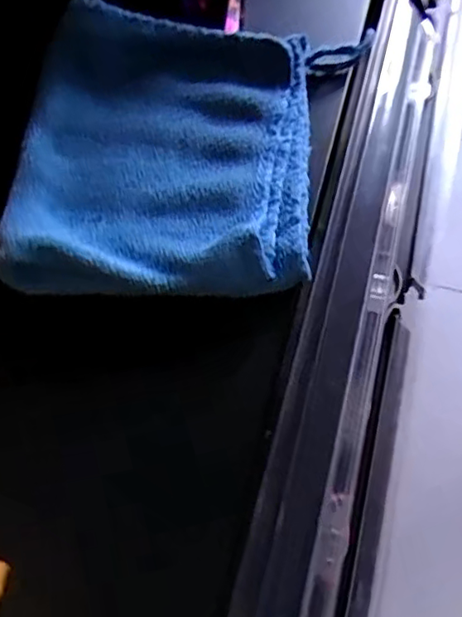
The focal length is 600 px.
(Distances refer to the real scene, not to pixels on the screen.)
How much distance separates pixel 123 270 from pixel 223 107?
8.4cm

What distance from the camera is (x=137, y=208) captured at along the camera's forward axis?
226mm

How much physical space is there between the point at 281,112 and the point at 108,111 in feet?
0.23

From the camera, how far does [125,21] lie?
241 millimetres

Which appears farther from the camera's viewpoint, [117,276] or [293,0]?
[293,0]

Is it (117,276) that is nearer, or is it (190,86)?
(117,276)

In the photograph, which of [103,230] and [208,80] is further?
[208,80]

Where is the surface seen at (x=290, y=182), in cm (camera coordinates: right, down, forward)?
(2.3, -4.8, 23.1)

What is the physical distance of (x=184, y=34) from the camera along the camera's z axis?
249mm

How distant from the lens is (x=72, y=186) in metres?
0.23

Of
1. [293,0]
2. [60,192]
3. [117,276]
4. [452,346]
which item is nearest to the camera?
[117,276]

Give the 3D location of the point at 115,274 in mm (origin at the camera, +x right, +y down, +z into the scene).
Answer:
(-39, -11, 206)

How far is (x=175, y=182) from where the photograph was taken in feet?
0.75

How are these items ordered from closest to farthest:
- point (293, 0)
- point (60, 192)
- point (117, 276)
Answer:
point (117, 276)
point (60, 192)
point (293, 0)

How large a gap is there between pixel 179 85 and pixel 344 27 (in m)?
0.22

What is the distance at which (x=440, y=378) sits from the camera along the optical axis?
2.193 feet

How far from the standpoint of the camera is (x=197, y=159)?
0.771 ft

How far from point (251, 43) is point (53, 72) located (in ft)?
0.26

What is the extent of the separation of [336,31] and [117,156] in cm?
25.1

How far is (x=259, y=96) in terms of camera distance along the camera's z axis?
244 millimetres

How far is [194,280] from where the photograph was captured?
208mm

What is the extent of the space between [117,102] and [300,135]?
0.07 metres

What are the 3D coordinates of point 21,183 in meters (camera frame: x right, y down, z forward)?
(-0.076, -0.045, 0.224)
